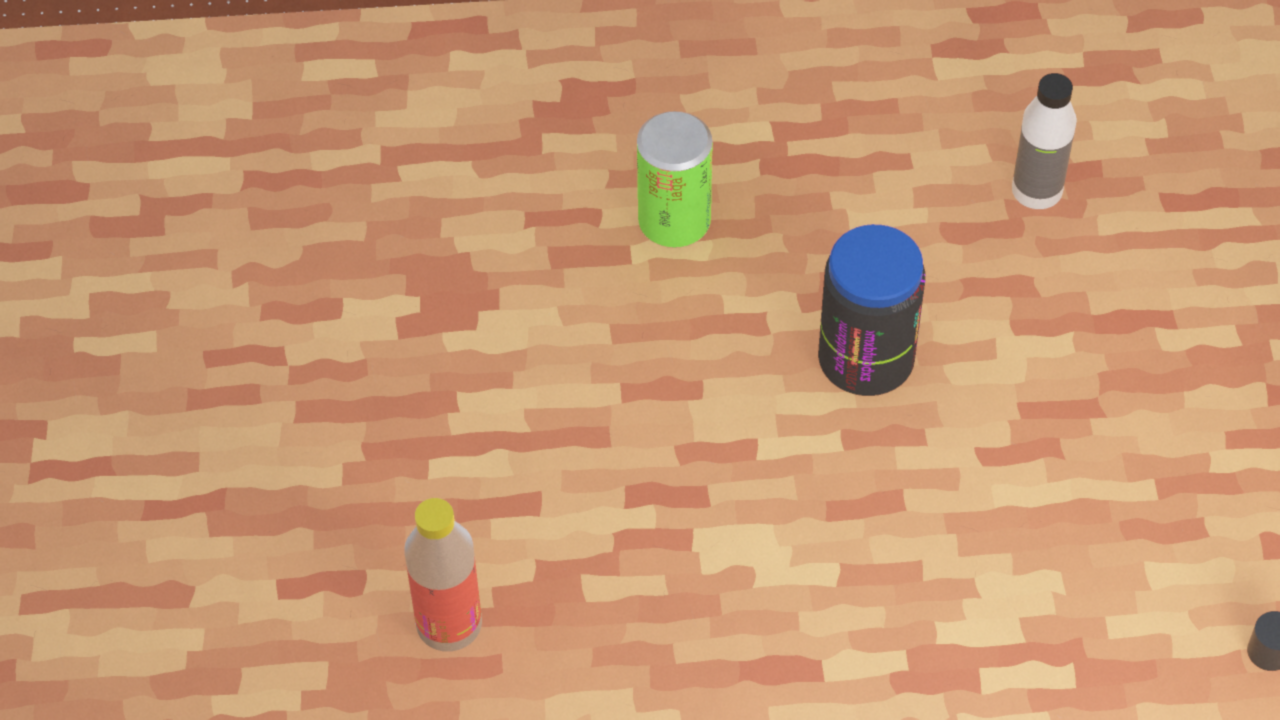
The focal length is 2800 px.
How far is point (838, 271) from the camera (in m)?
2.332
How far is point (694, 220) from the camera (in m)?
2.499
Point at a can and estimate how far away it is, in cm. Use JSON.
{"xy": [674, 179], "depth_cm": 244.1}
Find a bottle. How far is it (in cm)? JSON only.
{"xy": [442, 578], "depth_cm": 220.3}
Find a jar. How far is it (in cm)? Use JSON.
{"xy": [871, 310], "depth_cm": 233.0}
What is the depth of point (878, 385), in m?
2.420
